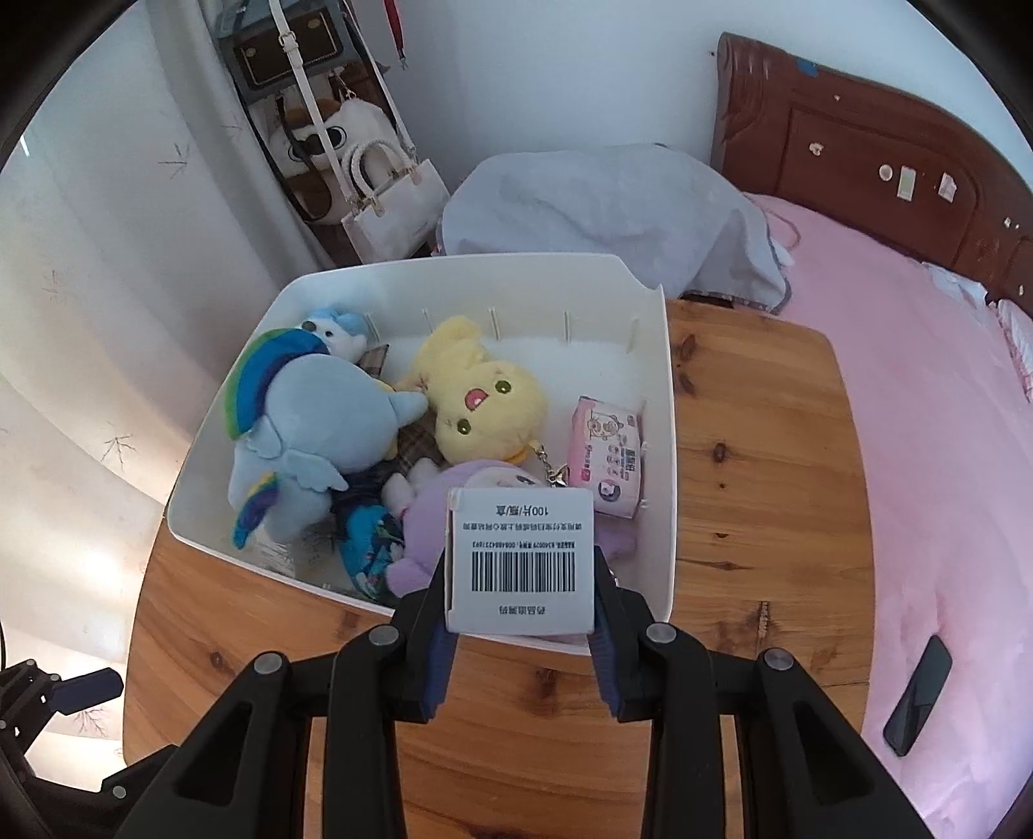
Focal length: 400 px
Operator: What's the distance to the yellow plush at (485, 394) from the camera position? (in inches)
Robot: About 9.3in.
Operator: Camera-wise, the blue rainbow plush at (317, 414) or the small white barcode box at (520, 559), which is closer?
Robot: The small white barcode box.
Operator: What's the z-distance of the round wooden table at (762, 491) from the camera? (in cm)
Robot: About 23.2cm.
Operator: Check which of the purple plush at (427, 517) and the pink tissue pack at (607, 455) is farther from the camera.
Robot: The pink tissue pack.
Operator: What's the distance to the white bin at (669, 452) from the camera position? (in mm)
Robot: About 179mm.
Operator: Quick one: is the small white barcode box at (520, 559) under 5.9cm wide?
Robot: Yes.
